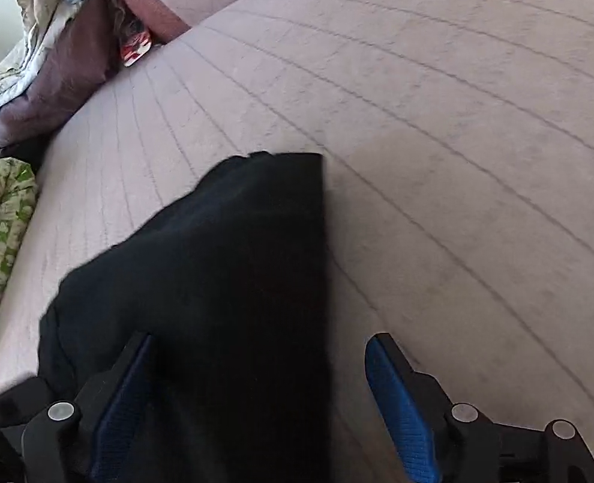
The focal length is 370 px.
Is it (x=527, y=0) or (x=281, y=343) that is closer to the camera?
(x=281, y=343)

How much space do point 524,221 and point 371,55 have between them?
0.425ft

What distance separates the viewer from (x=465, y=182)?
5.07 inches

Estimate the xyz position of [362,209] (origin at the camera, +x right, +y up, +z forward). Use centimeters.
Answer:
(2.7, 1.3, 15.2)

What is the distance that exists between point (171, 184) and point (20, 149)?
620mm

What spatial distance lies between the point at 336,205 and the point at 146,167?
20.3cm

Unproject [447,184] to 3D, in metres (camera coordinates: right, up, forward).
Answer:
(0.059, 0.022, 0.133)

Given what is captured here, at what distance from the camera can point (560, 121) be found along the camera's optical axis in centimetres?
11.1

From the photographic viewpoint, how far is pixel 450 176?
0.439 ft

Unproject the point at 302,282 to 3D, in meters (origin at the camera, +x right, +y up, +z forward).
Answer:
(0.002, -0.013, 0.118)

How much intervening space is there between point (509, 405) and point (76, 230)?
1.284 feet

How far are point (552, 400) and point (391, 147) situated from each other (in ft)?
0.393

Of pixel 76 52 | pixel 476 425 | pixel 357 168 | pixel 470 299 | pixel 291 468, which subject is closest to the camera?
pixel 476 425

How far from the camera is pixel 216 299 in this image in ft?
0.339

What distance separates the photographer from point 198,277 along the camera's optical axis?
0.351 feet

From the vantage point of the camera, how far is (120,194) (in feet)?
0.991

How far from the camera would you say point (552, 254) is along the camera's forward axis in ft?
0.327

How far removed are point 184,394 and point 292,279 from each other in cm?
4.8

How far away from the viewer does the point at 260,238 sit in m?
0.116

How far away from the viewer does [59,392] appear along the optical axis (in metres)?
0.128

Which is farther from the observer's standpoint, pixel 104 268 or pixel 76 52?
pixel 76 52

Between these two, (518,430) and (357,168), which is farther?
(357,168)

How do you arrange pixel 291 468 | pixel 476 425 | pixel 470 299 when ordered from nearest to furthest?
pixel 476 425 → pixel 291 468 → pixel 470 299
